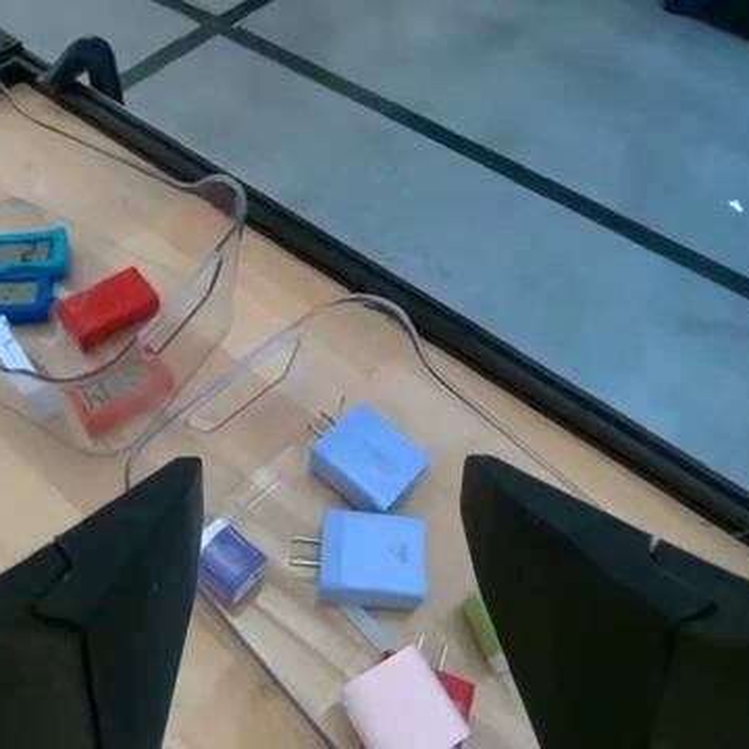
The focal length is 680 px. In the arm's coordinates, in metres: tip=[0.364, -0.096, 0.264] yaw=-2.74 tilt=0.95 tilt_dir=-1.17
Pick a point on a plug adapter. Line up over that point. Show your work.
Plug adapter: at (367, 458)
Where the gripper would land: (297, 717)
Offset right in the picture ≈ 0.041 m
Offset up in the picture ≈ 0.132 m
Picture right, in the arm's axes = (cos(yaw), sin(yaw)) = (cos(-2.74), sin(-2.74)) = (-0.920, -0.391)
Picture up, in the arm's axes = (-sin(yaw), cos(yaw)) = (0.391, -0.920)
Move = offset right × picture right + offset up × picture up = 0.041 × (-0.920, -0.391) + 0.132 × (0.391, -0.920) = (0.014, -0.137) m
Goal = tip + move = (0.364, -0.096) + (0.014, -0.137) = (0.378, -0.233) m
Distance to move = √(0.014² + (-0.137)²) = 0.138 m
Lined up before the move (within 0.02 m)? 0.138 ≥ 0.02, so no
